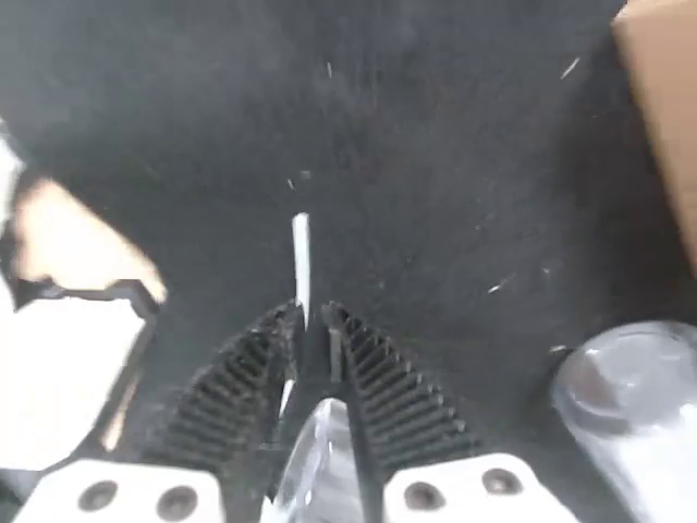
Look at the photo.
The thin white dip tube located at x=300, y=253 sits 148 millimeters from the camera.
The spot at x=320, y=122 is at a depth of 136 millimeters.
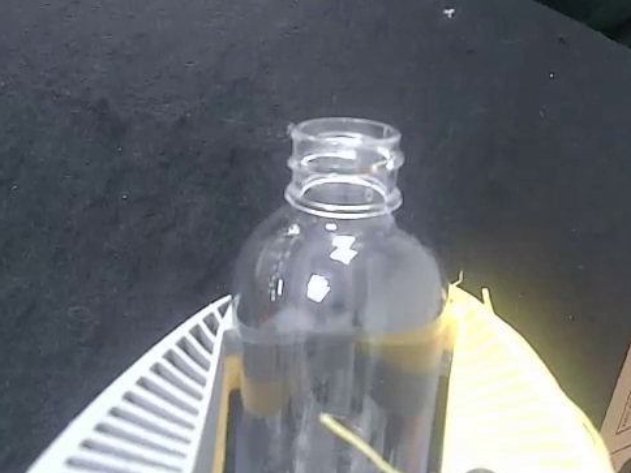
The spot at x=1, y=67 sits 306 millimeters from the camera.
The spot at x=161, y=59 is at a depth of 326 millimeters.
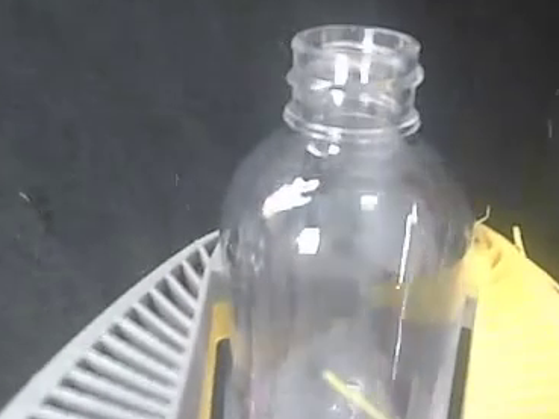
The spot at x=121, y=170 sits 206 millimeters from the camera.
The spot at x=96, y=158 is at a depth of 207 millimeters.
